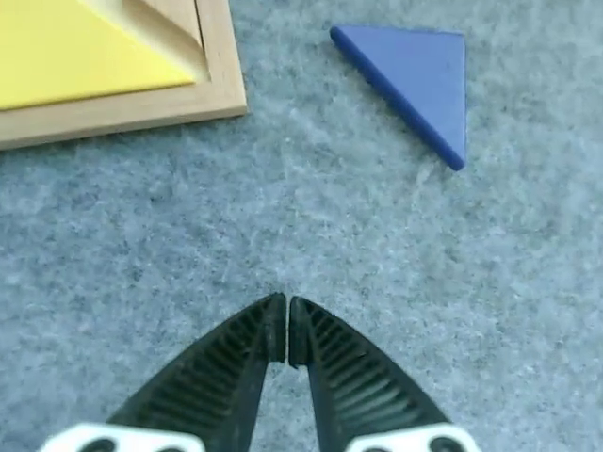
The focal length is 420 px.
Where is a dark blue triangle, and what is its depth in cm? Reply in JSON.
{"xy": [415, 79], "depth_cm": 15.1}
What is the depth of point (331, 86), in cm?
15.4
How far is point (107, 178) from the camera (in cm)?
14.3
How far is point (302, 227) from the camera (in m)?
0.15
